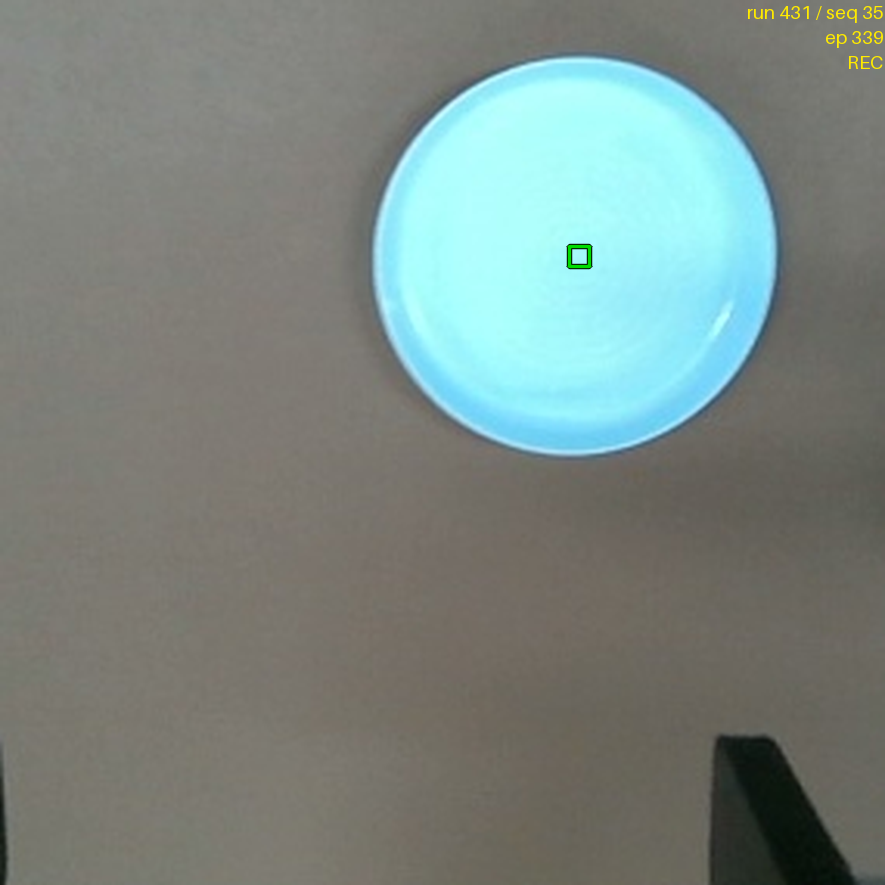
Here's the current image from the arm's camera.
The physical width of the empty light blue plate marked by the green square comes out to 7.4in.
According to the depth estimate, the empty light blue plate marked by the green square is 22.7in from the camera.
